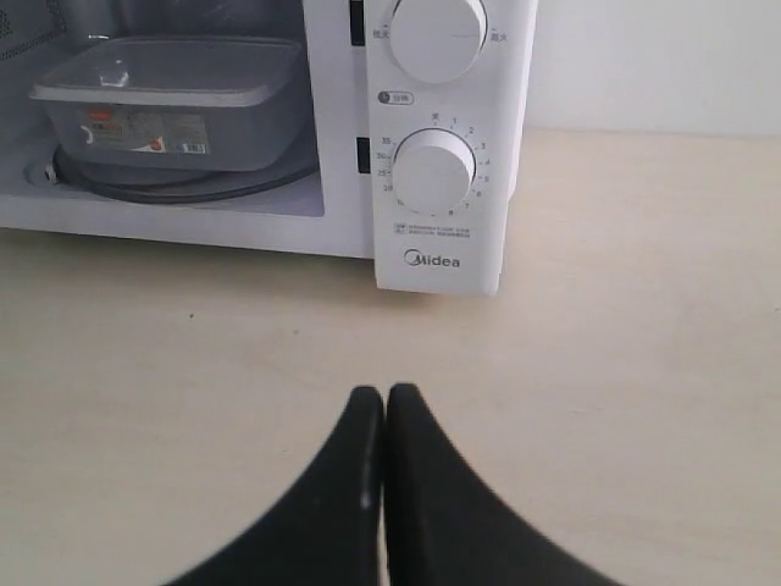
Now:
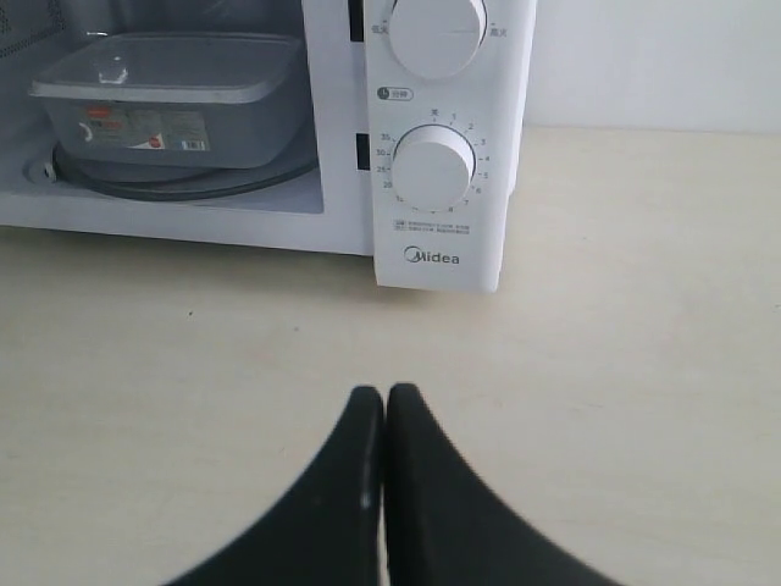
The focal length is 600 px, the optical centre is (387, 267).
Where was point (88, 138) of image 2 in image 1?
[89, 141]
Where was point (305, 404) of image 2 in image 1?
[305, 408]
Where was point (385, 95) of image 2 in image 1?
[385, 99]
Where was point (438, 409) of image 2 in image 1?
[438, 413]
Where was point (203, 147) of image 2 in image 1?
[203, 150]
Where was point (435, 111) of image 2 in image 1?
[435, 115]
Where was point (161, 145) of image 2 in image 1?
[162, 148]
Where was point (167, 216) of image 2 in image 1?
[168, 219]
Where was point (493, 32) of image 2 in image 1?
[494, 37]
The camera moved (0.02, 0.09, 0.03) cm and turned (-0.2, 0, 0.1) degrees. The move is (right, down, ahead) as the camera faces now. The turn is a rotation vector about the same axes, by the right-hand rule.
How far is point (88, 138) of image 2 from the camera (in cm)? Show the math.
Same point in image 1: (89, 141)
Lens distortion: small
Without the rotation = (89, 141) rotated by (0.2, 0, -0.1) degrees = (89, 139)
Disparity in x = 89 - 88 = 1 px, too small to triangulate
Depth ≈ 44.2 cm
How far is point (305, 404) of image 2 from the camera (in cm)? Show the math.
Same point in image 1: (305, 408)
Lens distortion: small
Without the rotation = (305, 408) rotated by (0.2, 0, -0.1) degrees = (305, 406)
Disparity in y = 406 - 404 = 2 px, too small to triangulate
Depth ≈ 33.4 cm
